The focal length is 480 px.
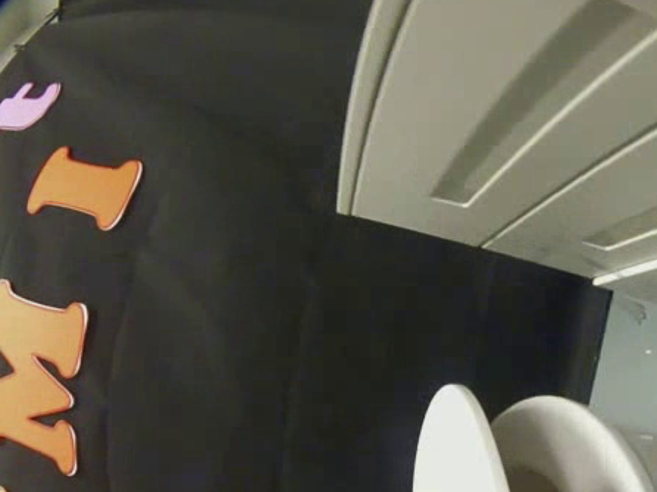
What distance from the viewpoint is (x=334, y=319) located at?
3.247 ft

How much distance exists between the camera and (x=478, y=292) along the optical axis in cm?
102.6

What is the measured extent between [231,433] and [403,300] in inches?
19.52

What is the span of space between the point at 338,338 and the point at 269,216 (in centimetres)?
32.0

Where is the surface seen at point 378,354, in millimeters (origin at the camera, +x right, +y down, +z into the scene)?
(101, 259, 994)

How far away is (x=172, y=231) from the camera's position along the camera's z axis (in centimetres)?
99.5

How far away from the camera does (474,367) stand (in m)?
1.01

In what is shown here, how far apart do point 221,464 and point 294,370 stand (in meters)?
0.30

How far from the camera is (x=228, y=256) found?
0.99 metres

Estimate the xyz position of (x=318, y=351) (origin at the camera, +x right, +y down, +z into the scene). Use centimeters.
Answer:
(-2.7, 24.1, 98.1)

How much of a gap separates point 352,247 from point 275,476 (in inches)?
22.76

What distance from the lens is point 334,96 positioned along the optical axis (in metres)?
1.03

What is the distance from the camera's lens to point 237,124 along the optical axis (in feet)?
3.38

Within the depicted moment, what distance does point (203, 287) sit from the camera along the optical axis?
0.98 m
